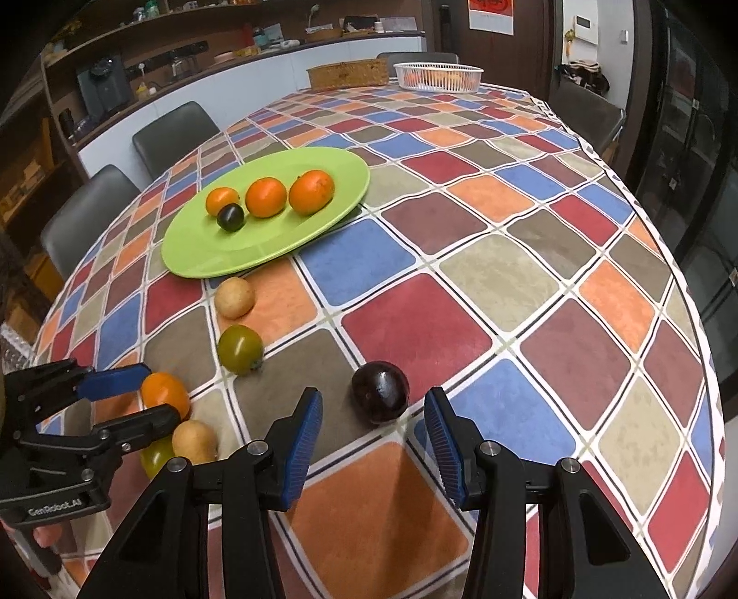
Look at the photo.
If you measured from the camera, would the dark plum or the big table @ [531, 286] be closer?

the dark plum

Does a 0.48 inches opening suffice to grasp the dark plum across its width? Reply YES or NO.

NO

